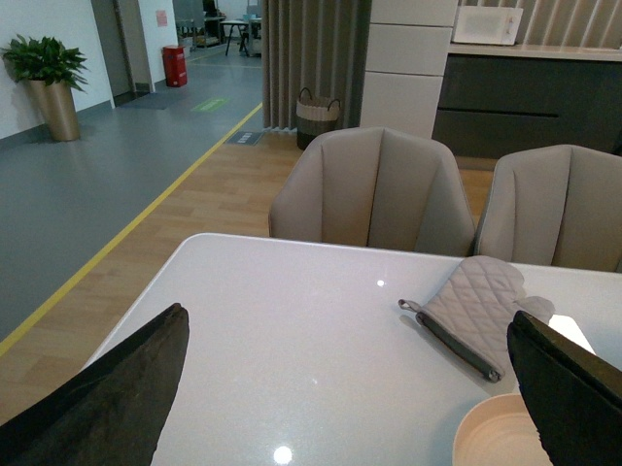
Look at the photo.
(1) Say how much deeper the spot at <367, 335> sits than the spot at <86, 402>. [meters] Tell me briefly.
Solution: Something like 0.509 m.
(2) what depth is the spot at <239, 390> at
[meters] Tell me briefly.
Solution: Approximately 0.485 m.
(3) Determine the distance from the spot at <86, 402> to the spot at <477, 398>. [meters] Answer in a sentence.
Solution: I get 0.510 m.
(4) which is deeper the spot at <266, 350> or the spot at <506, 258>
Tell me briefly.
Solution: Farther: the spot at <506, 258>
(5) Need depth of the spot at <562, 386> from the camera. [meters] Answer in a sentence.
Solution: The depth is 0.080 m.
